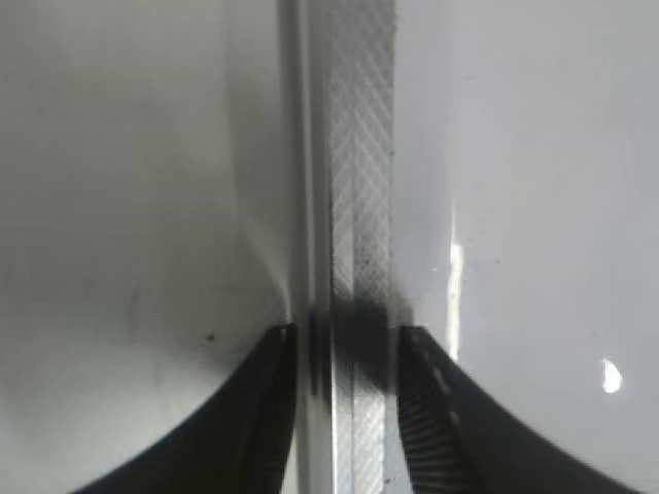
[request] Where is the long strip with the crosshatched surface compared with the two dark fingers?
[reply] The crosshatched strip is between the two dark fingers.
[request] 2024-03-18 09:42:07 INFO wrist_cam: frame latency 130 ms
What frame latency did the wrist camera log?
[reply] The log gives a frame latency of 130 ms.
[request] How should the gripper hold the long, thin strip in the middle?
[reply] Gently, by its two sides
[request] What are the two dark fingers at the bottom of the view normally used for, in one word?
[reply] Gripping
[request] I need the actual distance from the point at (361, 206) to the spot at pixel (214, 244), not the on-screen one. Report lengths in cm. Answer in JSON.
[reply] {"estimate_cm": 3.2}
[request] How far away does the point at (361, 206) sit from the point where this was shot? Report lengths in cm. Answer in JSON.
[reply] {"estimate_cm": 10.6}
[request] Give me the depth of the spot at pixel (102, 202). Report lengths in cm. Answer in JSON.
[reply] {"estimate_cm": 9.5}
